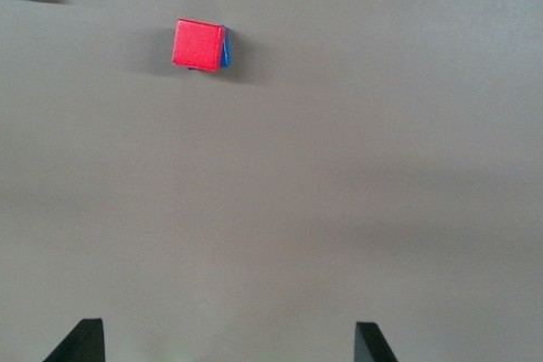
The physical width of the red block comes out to 52 mm.
